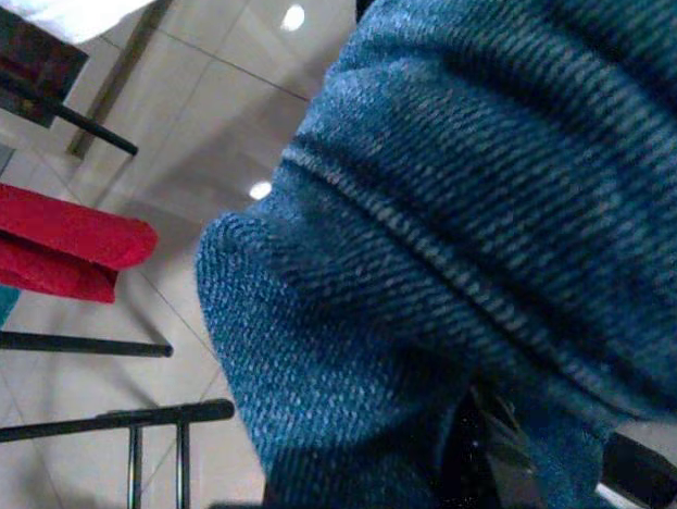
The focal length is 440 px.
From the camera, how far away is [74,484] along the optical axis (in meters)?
1.01

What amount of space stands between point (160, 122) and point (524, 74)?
1.23 m

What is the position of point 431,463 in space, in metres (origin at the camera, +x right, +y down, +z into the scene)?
(0.014, 0.032, 0.067)

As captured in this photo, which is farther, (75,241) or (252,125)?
(252,125)

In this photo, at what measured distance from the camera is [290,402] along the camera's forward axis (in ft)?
0.19

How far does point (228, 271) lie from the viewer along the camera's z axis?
65mm

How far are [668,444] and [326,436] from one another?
28.93 inches

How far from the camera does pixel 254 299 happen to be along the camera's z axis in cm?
6.5

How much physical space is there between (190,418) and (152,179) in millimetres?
600

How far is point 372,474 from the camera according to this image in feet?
0.21

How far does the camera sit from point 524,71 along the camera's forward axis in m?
0.06

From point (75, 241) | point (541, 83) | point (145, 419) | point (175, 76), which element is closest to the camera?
point (541, 83)

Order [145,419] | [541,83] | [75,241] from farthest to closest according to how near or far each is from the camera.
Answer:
1. [145,419]
2. [75,241]
3. [541,83]

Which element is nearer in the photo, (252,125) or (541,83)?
(541,83)

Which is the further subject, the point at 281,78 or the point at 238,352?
the point at 281,78

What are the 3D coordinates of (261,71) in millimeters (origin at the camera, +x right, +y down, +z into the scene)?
(-181, -428, 1016)

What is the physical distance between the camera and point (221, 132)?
1031mm

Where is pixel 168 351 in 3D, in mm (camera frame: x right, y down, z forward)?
(-366, 210, 941)

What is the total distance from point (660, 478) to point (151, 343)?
95.3cm

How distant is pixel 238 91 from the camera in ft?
3.38

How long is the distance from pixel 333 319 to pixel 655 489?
29.11 inches

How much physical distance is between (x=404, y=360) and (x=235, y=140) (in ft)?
3.34

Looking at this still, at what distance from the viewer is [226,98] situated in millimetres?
1044
